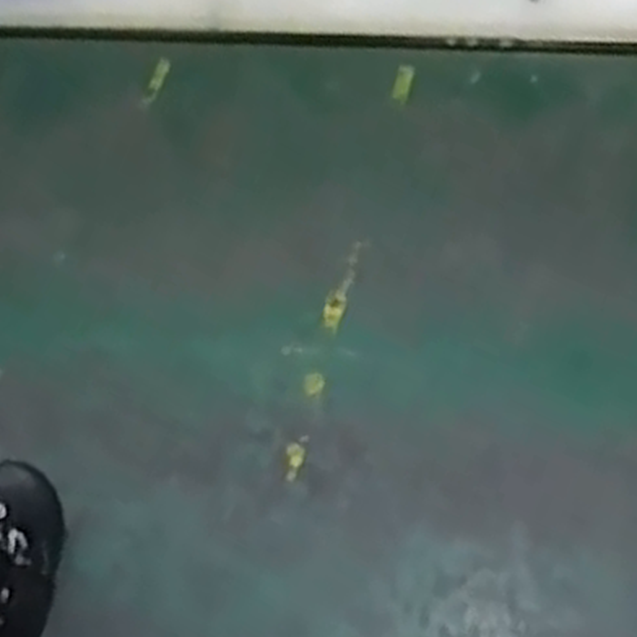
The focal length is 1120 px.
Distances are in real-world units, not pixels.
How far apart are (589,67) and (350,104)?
0.240m

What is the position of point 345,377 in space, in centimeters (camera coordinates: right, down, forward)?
(2.0, 4.5, 84.9)

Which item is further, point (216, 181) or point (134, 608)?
point (216, 181)

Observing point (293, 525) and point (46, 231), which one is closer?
point (293, 525)

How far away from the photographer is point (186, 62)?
1.181 m

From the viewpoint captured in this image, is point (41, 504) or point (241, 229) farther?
point (241, 229)

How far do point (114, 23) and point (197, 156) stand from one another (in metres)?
0.202

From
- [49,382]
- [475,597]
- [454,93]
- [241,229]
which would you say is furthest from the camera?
[454,93]

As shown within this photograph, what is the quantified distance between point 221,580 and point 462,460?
0.184 metres

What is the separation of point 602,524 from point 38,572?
36.7cm

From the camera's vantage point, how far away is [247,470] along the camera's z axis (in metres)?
0.793

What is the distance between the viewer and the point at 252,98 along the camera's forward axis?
1.119 meters

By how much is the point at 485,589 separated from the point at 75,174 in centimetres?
62.4

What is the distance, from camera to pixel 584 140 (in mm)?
1028

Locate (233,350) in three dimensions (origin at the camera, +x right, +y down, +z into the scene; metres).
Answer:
(-0.067, 0.025, 0.882)

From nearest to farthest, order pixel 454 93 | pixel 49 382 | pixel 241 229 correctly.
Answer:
pixel 49 382 → pixel 241 229 → pixel 454 93

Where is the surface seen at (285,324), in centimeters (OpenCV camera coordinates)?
(-2.7, 0.5, 89.8)

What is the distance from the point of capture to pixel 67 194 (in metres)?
1.094

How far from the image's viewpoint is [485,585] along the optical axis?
711 millimetres

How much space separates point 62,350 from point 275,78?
37.7cm

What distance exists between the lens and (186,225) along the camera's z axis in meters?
1.015

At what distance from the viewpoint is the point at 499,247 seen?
93.5cm

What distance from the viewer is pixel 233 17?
1.162 meters
